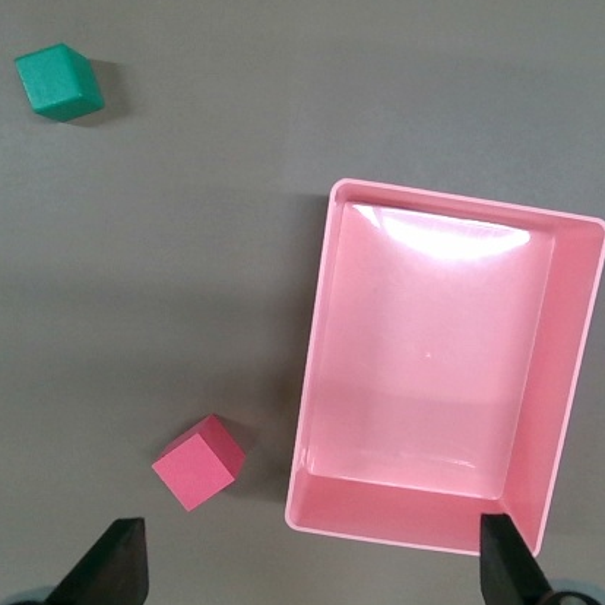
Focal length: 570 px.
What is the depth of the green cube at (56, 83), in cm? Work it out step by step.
True size ≈ 6.2 cm
Edges: (27, 94), (92, 71)
Size in the image = √((92 − 27)² + (94 − 71)²) = 69 px
Distance = focal length × true size / size in the image = 570 × 6.2 / 69 = 51.2 cm
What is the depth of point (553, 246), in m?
0.575
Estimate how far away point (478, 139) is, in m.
0.561
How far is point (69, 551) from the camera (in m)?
0.636
